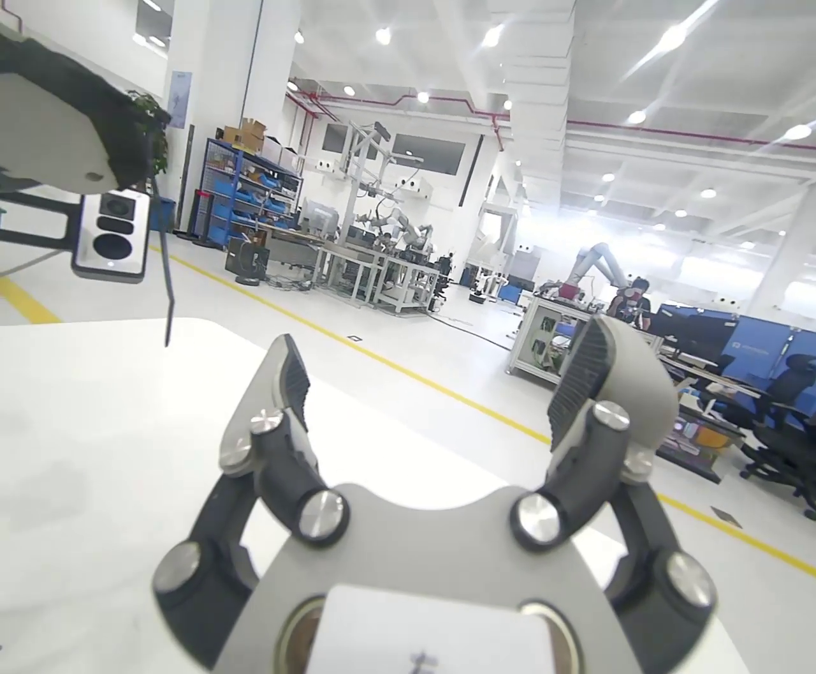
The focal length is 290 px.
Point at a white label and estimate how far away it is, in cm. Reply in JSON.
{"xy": [435, 632], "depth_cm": 4.1}
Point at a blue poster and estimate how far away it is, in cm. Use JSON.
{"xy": [180, 95], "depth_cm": 383.4}
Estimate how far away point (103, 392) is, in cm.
36.5
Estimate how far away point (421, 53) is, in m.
4.614
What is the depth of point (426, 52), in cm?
455.6
